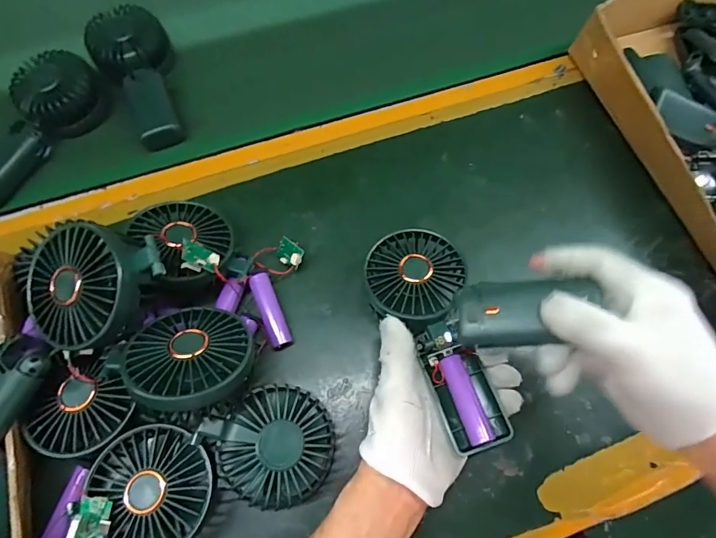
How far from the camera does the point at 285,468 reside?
0.293 m

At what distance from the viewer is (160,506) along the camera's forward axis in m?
0.291

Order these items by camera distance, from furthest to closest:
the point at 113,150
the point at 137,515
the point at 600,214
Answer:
the point at 113,150 > the point at 600,214 > the point at 137,515

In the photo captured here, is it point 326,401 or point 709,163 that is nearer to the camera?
point 326,401

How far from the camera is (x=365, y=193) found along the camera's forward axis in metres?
0.424

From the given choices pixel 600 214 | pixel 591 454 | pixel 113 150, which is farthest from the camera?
pixel 113 150

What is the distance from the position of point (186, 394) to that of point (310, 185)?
23.5 centimetres

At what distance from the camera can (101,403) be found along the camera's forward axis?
323 millimetres

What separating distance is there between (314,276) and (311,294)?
19mm

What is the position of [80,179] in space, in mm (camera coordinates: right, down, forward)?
(-319, -103, 480)

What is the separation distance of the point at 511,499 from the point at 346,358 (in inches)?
6.76

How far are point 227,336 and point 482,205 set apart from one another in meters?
0.276

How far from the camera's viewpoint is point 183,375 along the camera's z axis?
0.926 ft

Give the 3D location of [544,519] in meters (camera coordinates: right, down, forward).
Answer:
(0.146, 0.196, 0.328)

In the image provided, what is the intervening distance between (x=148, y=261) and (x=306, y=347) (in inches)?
5.90

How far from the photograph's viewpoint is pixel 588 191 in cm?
43.6

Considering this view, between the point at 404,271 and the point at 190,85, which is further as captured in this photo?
the point at 190,85

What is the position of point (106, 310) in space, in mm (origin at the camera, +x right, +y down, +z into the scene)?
(-168, 28, 279)

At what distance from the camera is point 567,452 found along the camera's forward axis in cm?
34.6

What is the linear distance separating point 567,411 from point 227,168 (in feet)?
1.305

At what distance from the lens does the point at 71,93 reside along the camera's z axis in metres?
0.438

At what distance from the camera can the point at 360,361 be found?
0.370m

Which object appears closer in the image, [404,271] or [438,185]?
[404,271]
